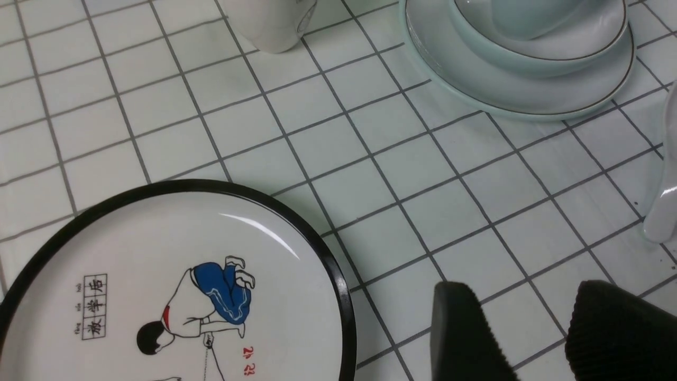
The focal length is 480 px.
1. Would you say the spot at (475, 324) sits under 20 cm away from the camera? Write 1 for yes and 0 for no.
1
2. Would you say the spot at (381, 301) sits under 45 cm away from the camera? Write 1 for yes and 0 for no.
1
3. Would you say the spot at (106, 223) sits under 17 cm away from the camera? Write 1 for yes and 0 for no.
0
4. Would you say the spot at (293, 135) sits under 20 cm away from the camera? Write 1 for yes and 0 for no.
0
5. Would you say the spot at (237, 42) sits under 70 cm away from the camera? Write 1 for yes and 0 for no.
1
6. Would you say the spot at (189, 170) sits under 24 cm away from the camera? Write 1 for yes and 0 for no.
0
